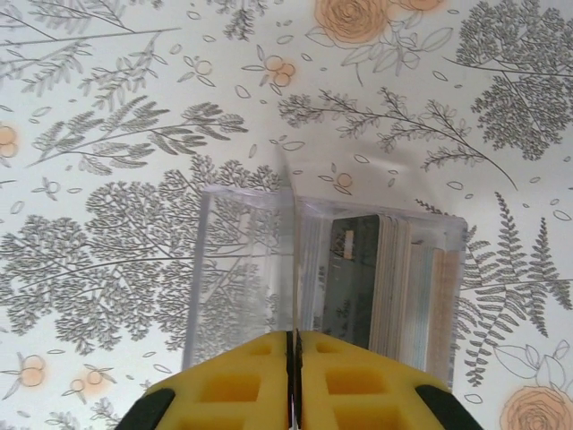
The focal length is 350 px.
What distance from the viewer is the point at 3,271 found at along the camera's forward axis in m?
0.173

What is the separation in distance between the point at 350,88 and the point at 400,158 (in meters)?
0.046

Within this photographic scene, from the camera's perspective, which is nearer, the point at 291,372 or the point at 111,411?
the point at 291,372

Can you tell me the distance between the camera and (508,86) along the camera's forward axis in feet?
0.618

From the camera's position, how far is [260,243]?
178mm

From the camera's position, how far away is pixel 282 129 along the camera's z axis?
182 millimetres

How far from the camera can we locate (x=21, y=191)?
0.176 m

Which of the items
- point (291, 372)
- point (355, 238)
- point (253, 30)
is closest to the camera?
point (291, 372)

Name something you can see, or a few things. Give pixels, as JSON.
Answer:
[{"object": "clear box", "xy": [235, 270]}]

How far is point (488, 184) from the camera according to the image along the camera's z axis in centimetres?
18.5

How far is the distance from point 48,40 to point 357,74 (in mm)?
163

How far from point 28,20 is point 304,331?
213mm

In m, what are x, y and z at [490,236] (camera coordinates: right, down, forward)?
(0.106, 0.011, 0.183)

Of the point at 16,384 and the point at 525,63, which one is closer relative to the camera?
the point at 16,384

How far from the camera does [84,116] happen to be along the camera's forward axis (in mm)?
179

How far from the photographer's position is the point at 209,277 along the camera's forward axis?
6.94 inches

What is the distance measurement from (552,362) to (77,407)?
242 mm

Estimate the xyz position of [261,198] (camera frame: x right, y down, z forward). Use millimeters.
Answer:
(-14, -8, 180)
